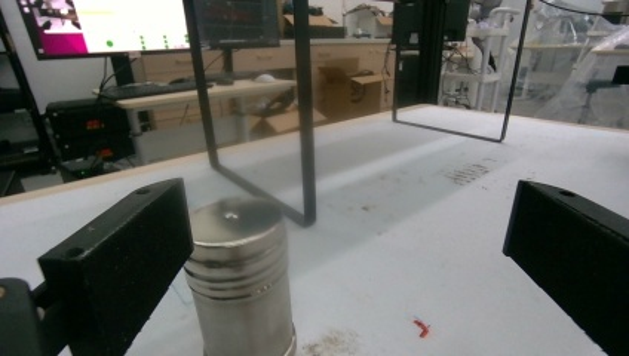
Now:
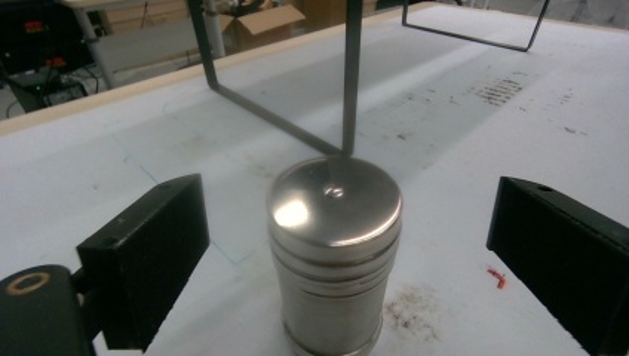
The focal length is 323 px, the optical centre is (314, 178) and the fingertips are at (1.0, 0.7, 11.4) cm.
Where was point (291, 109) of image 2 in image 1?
[274, 184]
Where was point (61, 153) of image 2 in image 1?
[73, 213]
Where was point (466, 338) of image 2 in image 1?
out of view
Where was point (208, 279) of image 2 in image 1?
[164, 316]
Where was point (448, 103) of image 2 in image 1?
[417, 182]
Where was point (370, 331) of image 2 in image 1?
[278, 346]
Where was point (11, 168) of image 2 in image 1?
[29, 223]
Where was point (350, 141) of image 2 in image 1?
[312, 207]
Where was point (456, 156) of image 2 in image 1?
[411, 225]
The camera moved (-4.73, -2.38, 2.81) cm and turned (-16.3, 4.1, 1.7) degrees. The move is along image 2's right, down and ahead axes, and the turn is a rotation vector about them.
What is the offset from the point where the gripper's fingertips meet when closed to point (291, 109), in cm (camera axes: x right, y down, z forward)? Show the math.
In image 1: (274, 184)
Lens distortion: small
Corrected for the turn = (274, 184) rotated by (16.3, -4.1, -1.7) degrees = (247, 91)
Parallax in x = 247 − 291 = -44 px
Pixels from centre = 247 − 314 = -67 px
Depth = (focal length × move right − pixels from centre × move ahead) ÷ parallax = (323 × (-4.73) − (-67) × 2.81) ÷ (-44) = (-1527.79 − (-188.27)) ÷ (-44) = -1339.52 ÷ (-44) = 30.4 cm
Right of the camera = (x − centre x) × depth ÷ focal length = (291 − 314) × 30.4 ÷ 323 = -2.2 cm
Down from the camera = (y − centre y) × depth ÷ focal length = (109 − 178) × 30.4 ÷ 323 = -6.5 cm
Offset = (right, down, depth) − fingertips = (-2.2, -6.5, 30.4) − (1.0, 0.7, 11.4) = (-3.2, -7.2, 19.0) cm
Between the fingers? no
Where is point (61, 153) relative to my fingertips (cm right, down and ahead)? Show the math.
In image 1: (73, 213)
Lens distortion: small
Corrected for the turn = (73, 213) rotated by (16.3, -4.1, -1.7) degrees = (33, 128)
Parallax in x = 33 − 61 = -28 px
Pixels from centre = 33 − 314 = -281 px
Depth = (focal length × move right − pixels from centre × move ahead) ÷ parallax = (323 × (-4.73) − (-281) × 2.81) ÷ (-28) = (-1527.79 − (-789.61)) ÷ (-28) = -738.18 ÷ (-28) = 26.4 cm
Right of the camera ≈ -20.9 cm
Down from the camera ≈ -2.1 cm
Offset = (right, down, depth) − fingertips = (-20.9, -2.1, 26.4) − (1.0, 0.7, 11.4) = (-21.9, -2.8, 15.0) cm
Between the fingers? no
